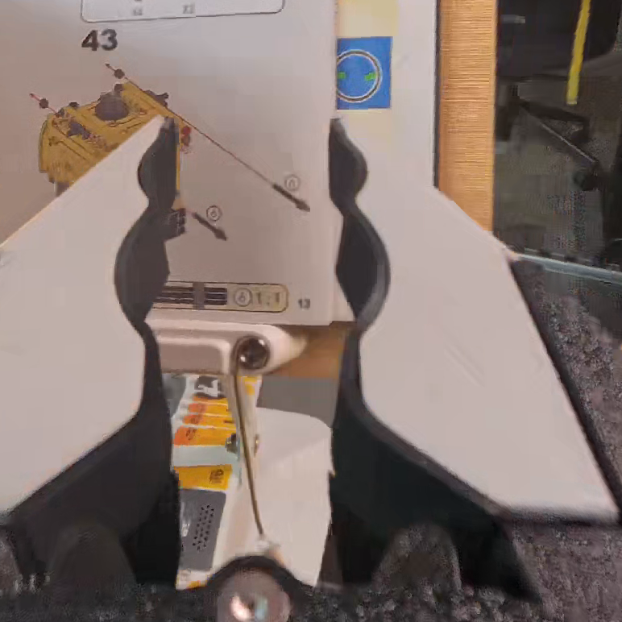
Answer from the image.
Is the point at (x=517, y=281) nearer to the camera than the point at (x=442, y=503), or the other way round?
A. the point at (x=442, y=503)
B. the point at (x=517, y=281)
A.
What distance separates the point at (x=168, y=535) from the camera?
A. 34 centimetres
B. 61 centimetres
A.
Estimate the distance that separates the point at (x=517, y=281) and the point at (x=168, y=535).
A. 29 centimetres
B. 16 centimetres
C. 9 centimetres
A.
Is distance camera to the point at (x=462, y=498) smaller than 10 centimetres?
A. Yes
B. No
A.
